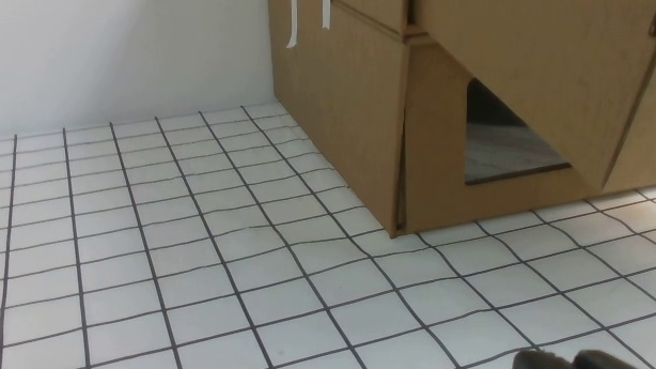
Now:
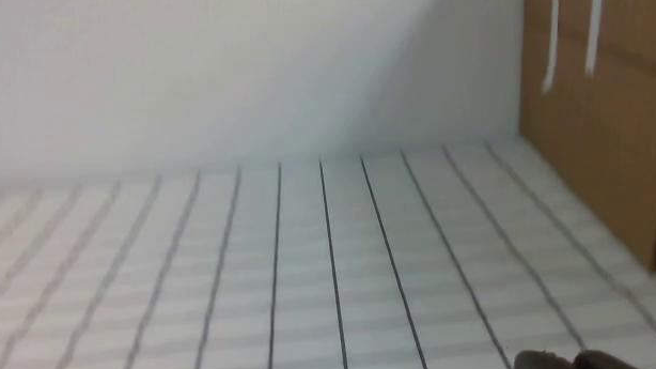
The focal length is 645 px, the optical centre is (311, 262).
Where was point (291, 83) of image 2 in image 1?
[14, 39]
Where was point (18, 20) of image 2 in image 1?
out of view
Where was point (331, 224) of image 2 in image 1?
[75, 200]
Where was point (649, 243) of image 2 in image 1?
[387, 207]
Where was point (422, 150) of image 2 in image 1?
[176, 113]
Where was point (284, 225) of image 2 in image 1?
[18, 204]
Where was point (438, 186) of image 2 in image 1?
[194, 153]
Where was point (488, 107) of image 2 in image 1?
[240, 68]
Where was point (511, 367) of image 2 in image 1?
[265, 346]
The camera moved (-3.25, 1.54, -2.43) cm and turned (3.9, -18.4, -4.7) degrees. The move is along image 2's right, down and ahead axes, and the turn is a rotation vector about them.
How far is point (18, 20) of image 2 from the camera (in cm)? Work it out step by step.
Match in image 1: out of view, so can't triangulate
Depth ≈ 71.2 cm
